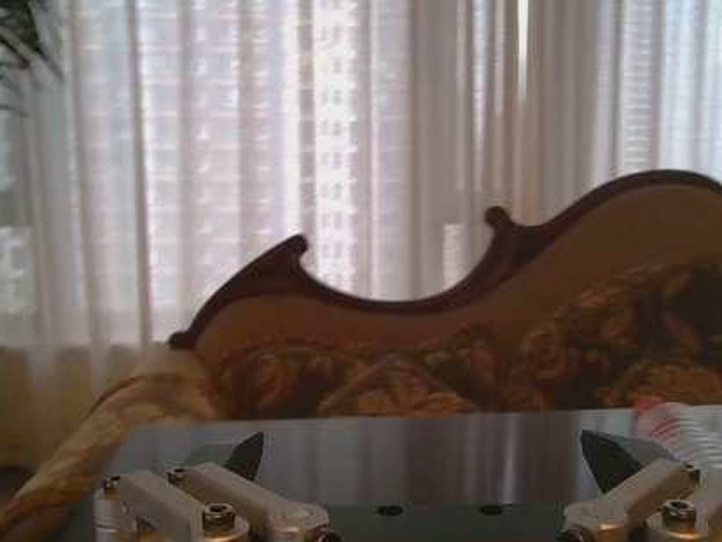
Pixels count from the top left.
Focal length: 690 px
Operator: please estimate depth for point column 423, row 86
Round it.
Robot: 2.48 metres
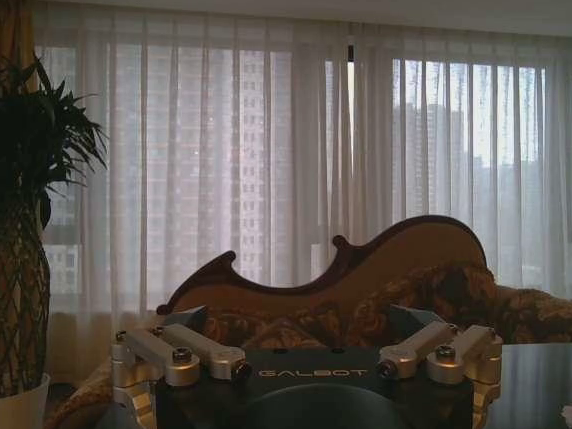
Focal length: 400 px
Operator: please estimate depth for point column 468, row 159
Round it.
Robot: 2.82 metres
